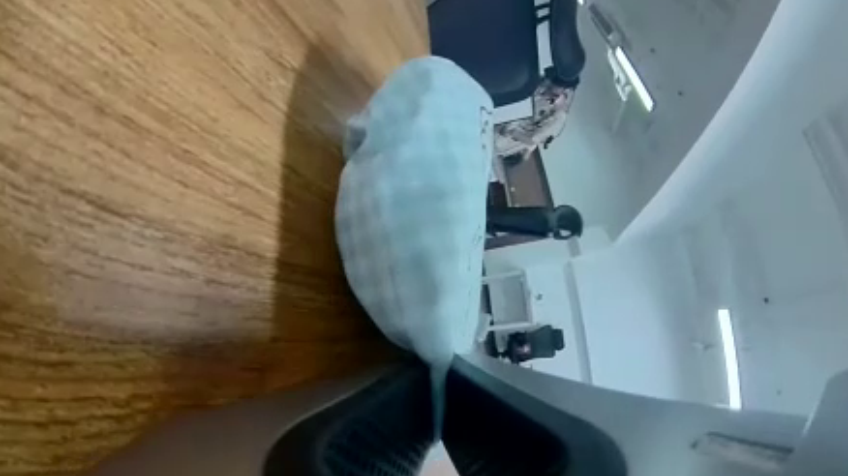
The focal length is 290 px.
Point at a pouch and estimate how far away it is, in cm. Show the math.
Pixel: (411, 211)
Endpoints: (335, 206), (484, 218)
Size in the image = sqrt((484 - 335)^2 + (218 - 206)^2) = 149 px
Real size ≈ 6.0 cm
Depth = focal length * real size / size in the image = 290 * 6.0 / 149 = 11.7 cm
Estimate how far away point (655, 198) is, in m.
2.56
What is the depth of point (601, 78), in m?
4.37
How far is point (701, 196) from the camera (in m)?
2.53
